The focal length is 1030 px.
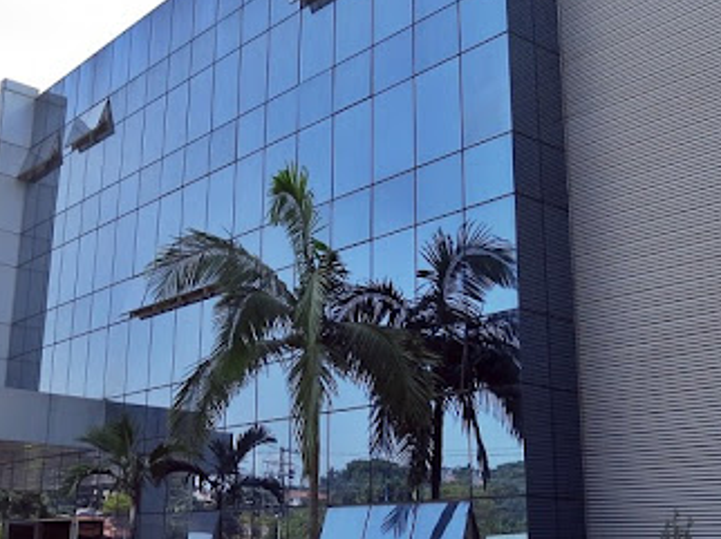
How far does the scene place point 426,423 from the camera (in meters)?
17.0

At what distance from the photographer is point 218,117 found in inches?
1073

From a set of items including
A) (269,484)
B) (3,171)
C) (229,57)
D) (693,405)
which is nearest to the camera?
(693,405)

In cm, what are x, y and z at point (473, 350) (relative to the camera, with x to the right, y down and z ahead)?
(197, 141, 1826)

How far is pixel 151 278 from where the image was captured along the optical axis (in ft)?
83.6

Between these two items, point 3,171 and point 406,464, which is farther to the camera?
point 3,171

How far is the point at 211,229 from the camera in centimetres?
2618

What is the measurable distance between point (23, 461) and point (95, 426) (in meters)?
4.62

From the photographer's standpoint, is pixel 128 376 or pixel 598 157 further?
pixel 128 376

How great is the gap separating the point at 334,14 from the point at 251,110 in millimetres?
3551

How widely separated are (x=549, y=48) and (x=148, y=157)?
14.3m

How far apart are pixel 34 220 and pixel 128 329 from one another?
9702 mm

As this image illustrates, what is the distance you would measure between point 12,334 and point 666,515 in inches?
1011

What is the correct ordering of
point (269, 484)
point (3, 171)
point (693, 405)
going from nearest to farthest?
1. point (693, 405)
2. point (269, 484)
3. point (3, 171)

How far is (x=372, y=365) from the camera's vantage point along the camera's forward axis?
55.5 ft

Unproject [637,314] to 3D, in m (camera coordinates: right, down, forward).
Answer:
(4.64, 0.75, 17.68)

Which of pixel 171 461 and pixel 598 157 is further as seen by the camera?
pixel 171 461

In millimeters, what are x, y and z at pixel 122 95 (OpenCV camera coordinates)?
(-7657, -5608, 32558)

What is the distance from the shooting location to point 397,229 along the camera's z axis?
2038cm

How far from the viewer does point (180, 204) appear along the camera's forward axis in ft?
92.2

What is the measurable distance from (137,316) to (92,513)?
5516 millimetres

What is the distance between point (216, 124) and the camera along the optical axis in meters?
27.3

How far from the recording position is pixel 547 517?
16892 mm
